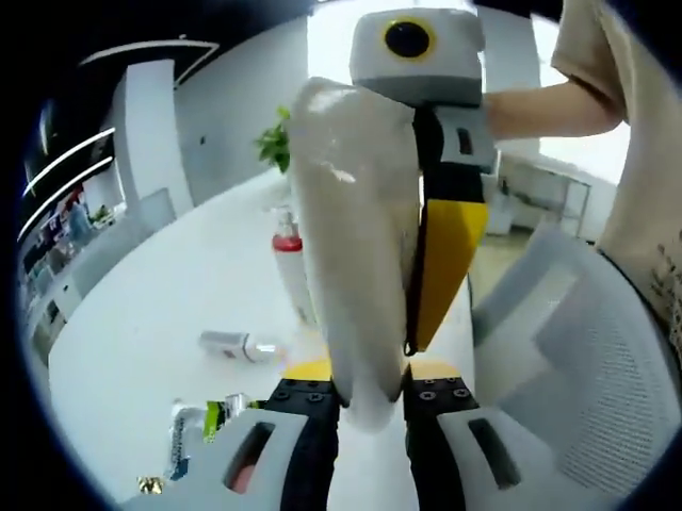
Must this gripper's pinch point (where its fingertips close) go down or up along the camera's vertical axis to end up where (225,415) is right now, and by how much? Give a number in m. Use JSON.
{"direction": "down", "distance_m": 0.101}

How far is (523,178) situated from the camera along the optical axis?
1523 mm

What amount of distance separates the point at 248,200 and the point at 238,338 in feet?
2.466

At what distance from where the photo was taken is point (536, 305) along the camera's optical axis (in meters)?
0.214

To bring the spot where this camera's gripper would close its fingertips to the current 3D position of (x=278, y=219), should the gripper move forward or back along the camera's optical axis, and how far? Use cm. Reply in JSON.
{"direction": "forward", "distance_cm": 7.8}

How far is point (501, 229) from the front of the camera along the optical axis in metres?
1.857

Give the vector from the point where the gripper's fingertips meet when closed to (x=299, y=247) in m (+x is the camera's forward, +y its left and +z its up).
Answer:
(0.091, 0.059, 0.065)

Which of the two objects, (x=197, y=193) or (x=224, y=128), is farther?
(x=197, y=193)

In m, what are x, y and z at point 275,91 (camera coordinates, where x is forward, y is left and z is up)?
(1.786, 0.950, 1.855)

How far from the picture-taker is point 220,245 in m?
0.506

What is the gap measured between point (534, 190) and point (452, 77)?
2147 mm

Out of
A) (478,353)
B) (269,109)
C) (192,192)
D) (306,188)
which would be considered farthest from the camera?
(192,192)

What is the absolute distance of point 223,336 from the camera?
23.5 cm

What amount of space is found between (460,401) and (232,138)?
2991 millimetres

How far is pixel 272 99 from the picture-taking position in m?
1.840

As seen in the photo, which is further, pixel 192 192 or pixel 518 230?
pixel 192 192

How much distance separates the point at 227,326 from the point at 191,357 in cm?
7.8

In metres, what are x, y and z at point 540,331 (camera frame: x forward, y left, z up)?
(0.208, -0.222, -0.087)

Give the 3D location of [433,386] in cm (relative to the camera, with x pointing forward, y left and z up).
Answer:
(7.7, -2.8, -5.0)

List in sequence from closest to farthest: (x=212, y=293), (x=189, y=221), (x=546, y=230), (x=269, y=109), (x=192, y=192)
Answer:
1. (x=546, y=230)
2. (x=212, y=293)
3. (x=189, y=221)
4. (x=269, y=109)
5. (x=192, y=192)

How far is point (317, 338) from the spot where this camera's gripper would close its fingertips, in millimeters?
162

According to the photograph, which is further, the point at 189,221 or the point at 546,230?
the point at 189,221

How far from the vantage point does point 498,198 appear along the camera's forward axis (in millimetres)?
1719

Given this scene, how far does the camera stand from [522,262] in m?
0.229

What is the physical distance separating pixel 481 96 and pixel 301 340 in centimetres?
30.0

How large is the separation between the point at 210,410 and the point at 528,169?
2.272 meters

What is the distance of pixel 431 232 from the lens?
6.9 cm
